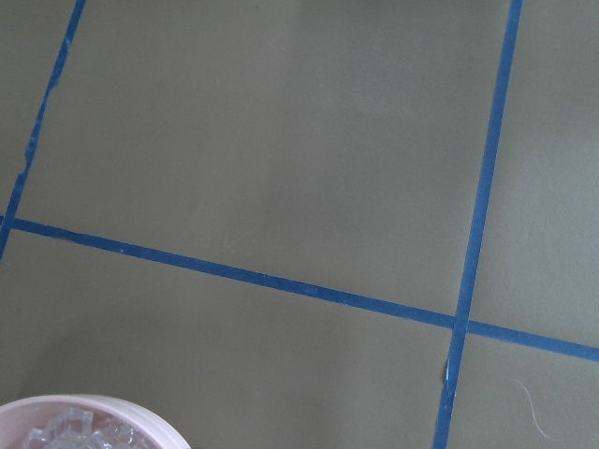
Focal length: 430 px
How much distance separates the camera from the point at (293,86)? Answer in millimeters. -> About 383 mm
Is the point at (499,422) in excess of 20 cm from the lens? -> Yes
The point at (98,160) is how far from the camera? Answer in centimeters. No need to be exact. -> About 39 cm
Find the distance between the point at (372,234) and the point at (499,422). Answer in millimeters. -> About 171 mm
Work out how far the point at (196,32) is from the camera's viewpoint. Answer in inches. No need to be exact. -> About 16 in
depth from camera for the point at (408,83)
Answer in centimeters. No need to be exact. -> About 37 cm
